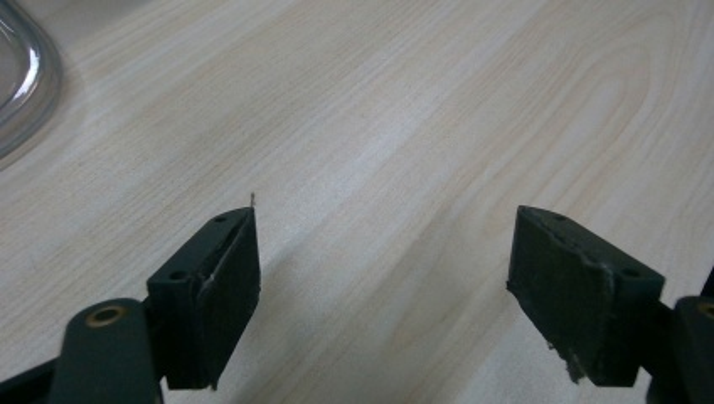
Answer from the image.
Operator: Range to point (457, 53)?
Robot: 15.7 centimetres
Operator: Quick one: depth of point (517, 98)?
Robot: 15.0 centimetres
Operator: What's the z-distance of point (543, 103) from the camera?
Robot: 15.0 centimetres
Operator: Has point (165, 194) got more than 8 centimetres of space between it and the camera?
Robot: yes
